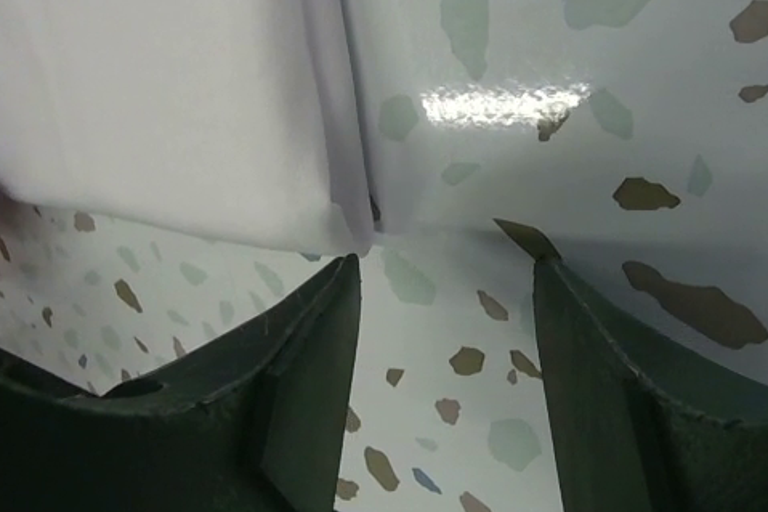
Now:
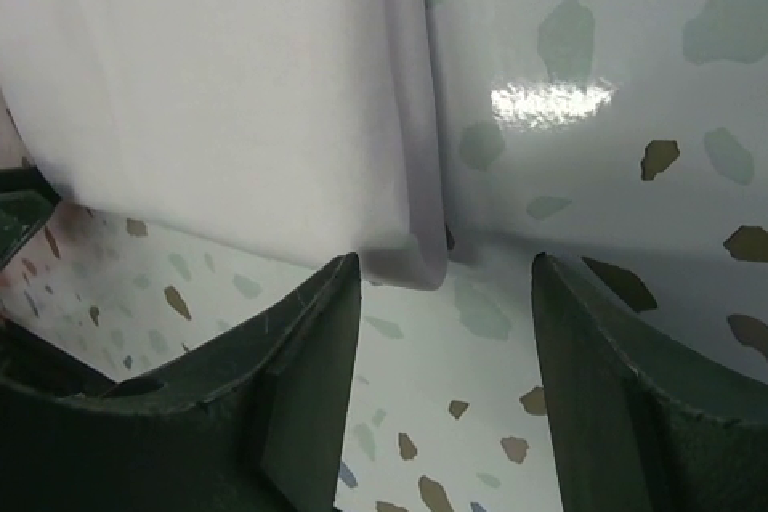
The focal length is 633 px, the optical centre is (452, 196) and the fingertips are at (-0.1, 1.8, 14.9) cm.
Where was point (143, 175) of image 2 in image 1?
[86, 168]
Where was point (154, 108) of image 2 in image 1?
[94, 99]
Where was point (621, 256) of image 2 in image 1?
[526, 214]
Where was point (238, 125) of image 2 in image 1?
[173, 111]
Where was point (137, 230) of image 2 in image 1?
[85, 225]
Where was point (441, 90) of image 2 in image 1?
[359, 66]
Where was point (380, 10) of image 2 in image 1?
out of view
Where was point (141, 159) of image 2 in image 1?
[84, 152]
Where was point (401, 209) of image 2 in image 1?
[323, 179]
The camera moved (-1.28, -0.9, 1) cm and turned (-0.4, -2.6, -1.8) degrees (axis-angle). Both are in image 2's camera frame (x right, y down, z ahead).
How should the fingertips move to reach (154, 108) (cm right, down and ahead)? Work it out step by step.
In image 1: (94, 99)
Lens distortion: small
Without the rotation = (94, 99) rotated by (0.4, 2.6, 1.8) degrees = (134, 86)
Disparity in y = 86 - 108 = -22 px
Pixels from centre = 86 - 196 = -110 px
Depth = (focal length * move down - pixels from centre * move ahead) / disparity = (633 * (-0.9) - (-110) * 1) / (-22) = (-569.7 - (-110)) / (-22) = -459.7 / (-22) = 20.9 cm
Right of the camera = (x - centre x) * depth / focal length = (154 - 452) * 20.9 / 633 = -9.8 cm
Down from the camera = (y - centre y) * depth / focal length = (108 - 196) * 20.9 / 633 = -2.9 cm
From the fingertips = (right, down, depth) - fingertips = (-9.8, -2.9, 20.9) - (-0.1, 1.8, 14.9) = (-9.7, -4.7, 6.0) cm
Is that point where the fingertips would close? no
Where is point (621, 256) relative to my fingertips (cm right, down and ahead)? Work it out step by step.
In image 1: (526, 214)
Lens distortion: small
Without the rotation = (526, 214) rotated by (0.4, 2.6, 1.8) degrees = (555, 212)
Disparity in x = 555 - 621 = -66 px
Pixels from centre = 555 - 452 = 103 px
Depth = (focal length * move right - pixels from centre * move ahead) / disparity = (633 * (-1.28) - 103 * 1) / (-66) = (-810.24 - 103) / (-66) = -913.24 / (-66) = 13.8 cm
Right of the camera = (x - centre x) * depth / focal length = (621 - 452) * 13.8 / 633 = 3.7 cm
Down from the camera = (y - centre y) * depth / focal length = (256 - 196) * 13.8 / 633 = 1.3 cm
From the fingertips = (right, down, depth) - fingertips = (3.7, 1.3, 13.8) - (-0.1, 1.8, 14.9) = (3.8, -0.5, -1.1) cm
Is that point where the fingertips would close? maybe
